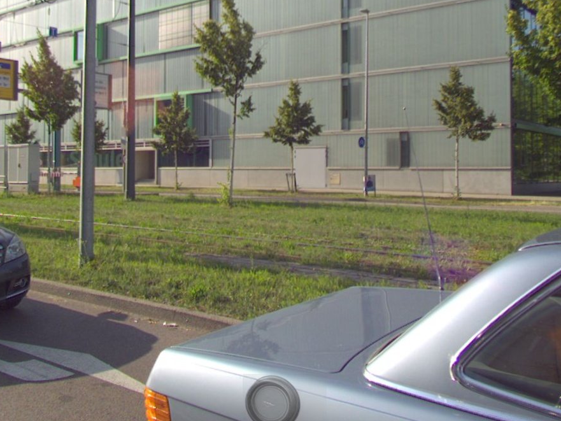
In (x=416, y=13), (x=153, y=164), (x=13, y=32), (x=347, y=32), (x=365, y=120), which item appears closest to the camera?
(x=365, y=120)

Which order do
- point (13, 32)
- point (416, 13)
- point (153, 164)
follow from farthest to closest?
point (13, 32), point (153, 164), point (416, 13)

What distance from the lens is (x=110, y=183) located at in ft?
183

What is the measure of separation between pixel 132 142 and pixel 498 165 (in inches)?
878

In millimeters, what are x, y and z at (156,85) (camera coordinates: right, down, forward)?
(-10410, -10190, 51909)

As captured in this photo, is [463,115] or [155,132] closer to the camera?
[463,115]

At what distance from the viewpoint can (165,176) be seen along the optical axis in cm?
5172

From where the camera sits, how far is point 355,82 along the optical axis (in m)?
41.6

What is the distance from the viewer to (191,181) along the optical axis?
50.0 metres

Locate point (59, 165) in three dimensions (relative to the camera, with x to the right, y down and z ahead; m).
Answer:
(-13.80, -2.66, 38.41)

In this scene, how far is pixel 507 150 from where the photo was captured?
36.6 m

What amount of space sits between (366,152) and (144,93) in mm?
24377

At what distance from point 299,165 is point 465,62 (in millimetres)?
12633

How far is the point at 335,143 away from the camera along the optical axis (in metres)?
42.7

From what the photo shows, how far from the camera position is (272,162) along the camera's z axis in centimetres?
4556

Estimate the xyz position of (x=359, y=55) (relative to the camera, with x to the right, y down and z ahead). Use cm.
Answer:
(506, -978, 4126)

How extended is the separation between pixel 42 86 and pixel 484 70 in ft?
80.6

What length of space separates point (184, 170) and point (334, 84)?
1468 centimetres

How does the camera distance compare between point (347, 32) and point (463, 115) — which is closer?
point (463, 115)

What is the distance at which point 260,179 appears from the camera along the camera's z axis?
151ft

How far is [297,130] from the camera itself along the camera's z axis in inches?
1498

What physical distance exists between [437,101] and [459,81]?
1.58 metres

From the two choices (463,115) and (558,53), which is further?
(463,115)
